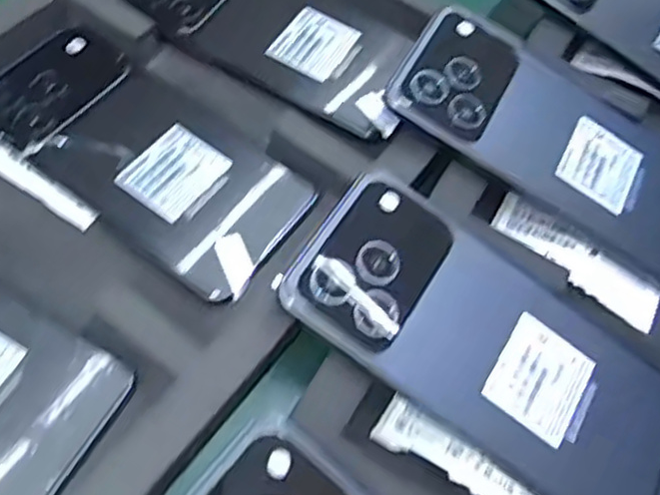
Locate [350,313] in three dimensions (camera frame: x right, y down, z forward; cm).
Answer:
(0.8, 2.4, 27.4)

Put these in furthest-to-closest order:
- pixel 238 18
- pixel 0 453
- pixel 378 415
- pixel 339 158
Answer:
pixel 238 18, pixel 339 158, pixel 378 415, pixel 0 453

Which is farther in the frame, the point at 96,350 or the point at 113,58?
the point at 113,58

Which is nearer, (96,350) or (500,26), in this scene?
(96,350)

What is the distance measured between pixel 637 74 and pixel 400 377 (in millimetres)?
225

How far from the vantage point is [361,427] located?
0.291m

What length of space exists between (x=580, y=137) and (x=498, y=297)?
10.1cm

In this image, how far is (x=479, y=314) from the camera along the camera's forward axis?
11.51 inches

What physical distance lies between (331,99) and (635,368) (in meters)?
0.186

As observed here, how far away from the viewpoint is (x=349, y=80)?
1.194 feet

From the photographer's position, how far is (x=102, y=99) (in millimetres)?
342

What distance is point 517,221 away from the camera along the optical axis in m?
0.343

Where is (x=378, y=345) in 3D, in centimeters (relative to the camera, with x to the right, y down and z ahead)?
(1.8, 3.6, 27.3)

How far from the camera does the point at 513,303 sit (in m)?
0.298

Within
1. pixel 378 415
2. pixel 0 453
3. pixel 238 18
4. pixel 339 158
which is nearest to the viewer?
pixel 0 453

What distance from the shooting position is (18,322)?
0.286m

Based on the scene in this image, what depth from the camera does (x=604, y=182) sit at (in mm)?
337

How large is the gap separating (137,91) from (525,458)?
0.242 m

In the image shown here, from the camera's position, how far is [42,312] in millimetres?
289

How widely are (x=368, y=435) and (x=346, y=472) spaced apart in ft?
0.116

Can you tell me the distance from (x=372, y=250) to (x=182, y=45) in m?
0.165

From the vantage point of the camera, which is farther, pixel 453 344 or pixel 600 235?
pixel 600 235

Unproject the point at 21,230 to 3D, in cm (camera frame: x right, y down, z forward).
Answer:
(-13.6, -0.9, 31.1)
